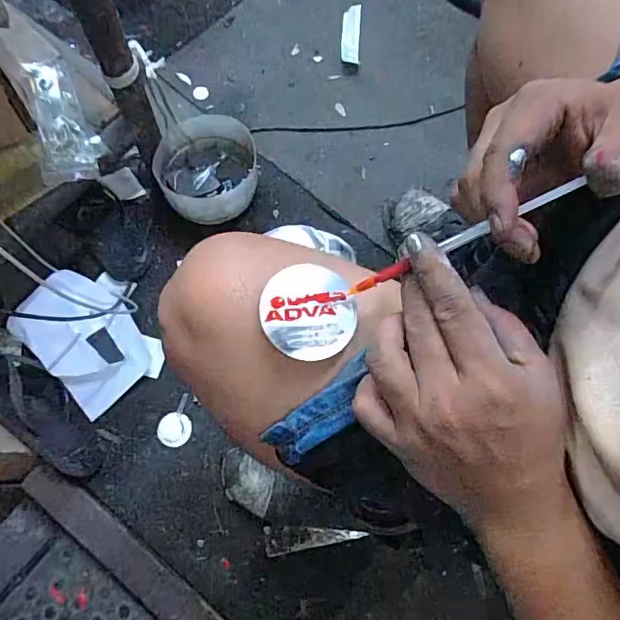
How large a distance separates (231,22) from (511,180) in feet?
2.82

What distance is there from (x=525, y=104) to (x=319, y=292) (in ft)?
0.50

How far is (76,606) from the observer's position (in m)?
0.62

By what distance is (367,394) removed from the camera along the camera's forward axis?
27.2cm

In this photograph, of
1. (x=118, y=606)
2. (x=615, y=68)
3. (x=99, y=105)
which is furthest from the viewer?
(x=99, y=105)

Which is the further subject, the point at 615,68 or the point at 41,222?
the point at 41,222

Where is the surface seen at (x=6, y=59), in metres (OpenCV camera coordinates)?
(-0.408, -0.337, 0.655)

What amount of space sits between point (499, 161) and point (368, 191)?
0.59 meters

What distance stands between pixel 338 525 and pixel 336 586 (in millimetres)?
75

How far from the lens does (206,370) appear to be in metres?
0.32

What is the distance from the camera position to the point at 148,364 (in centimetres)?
70.9

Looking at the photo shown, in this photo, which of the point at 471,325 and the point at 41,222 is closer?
the point at 471,325

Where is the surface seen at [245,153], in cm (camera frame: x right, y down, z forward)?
(-10.7, -26.0, 81.1)

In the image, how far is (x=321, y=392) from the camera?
0.30m

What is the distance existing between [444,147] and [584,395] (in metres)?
0.69

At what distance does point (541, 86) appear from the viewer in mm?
268

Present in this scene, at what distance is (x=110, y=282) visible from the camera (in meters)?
0.74

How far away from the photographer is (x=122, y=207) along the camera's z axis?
0.77m

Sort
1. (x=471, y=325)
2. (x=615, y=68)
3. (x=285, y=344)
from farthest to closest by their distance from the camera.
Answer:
(x=615, y=68)
(x=285, y=344)
(x=471, y=325)

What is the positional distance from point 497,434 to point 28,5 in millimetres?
1103

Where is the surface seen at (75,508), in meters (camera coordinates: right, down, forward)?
(-0.309, 0.261, 0.642)

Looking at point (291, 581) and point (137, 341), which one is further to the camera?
point (137, 341)

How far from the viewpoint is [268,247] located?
0.34 meters
